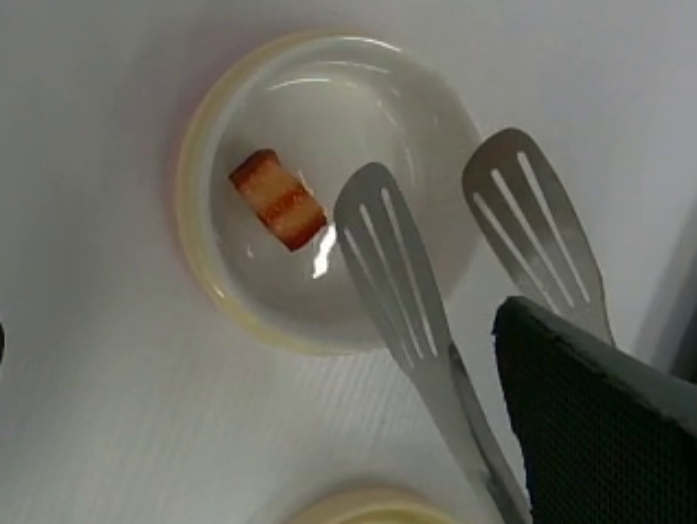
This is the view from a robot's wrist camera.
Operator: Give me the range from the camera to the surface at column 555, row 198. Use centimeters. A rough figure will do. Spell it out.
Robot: Thirty-nine centimetres
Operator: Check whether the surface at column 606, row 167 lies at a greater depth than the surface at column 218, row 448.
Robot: Yes
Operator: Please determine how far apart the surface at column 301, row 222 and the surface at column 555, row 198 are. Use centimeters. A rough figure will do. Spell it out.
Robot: Fourteen centimetres
